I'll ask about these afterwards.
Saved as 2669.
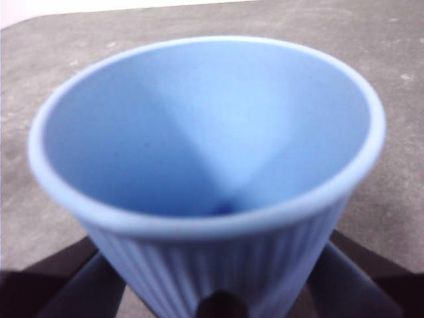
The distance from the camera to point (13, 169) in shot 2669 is 10.0 inches.
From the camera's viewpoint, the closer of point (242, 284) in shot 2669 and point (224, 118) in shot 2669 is point (242, 284) in shot 2669.
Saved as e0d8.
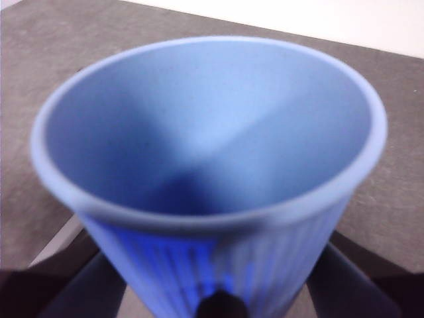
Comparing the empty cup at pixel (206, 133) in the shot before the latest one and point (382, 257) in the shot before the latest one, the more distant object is the empty cup at pixel (206, 133) in the shot before the latest one.
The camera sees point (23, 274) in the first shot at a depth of 3.0 inches.
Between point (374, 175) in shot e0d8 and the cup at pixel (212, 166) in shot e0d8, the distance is 13.3 inches.
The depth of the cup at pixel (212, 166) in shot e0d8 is 5.2 inches.
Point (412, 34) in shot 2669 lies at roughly 12.9 inches from the camera.
